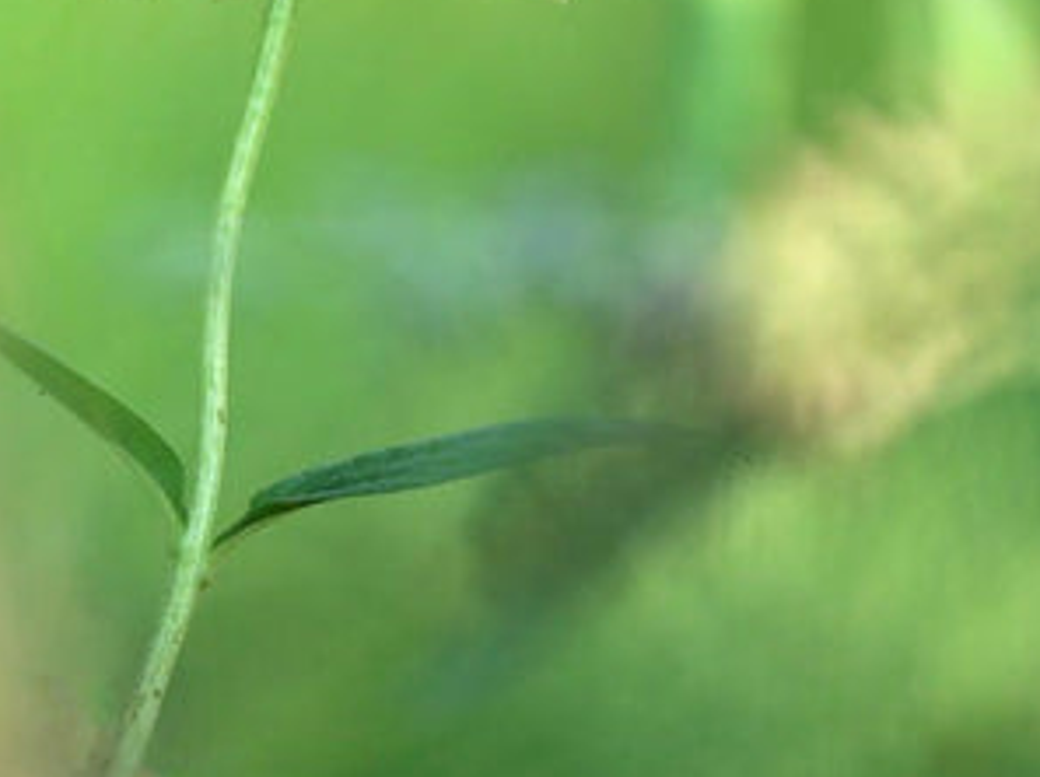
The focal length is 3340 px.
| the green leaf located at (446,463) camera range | 39 cm |
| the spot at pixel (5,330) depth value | 39 cm |
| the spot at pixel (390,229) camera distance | 39 cm |
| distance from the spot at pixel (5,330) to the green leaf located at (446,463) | 5 cm |
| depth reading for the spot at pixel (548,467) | 39 cm |
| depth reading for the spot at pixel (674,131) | 39 cm |
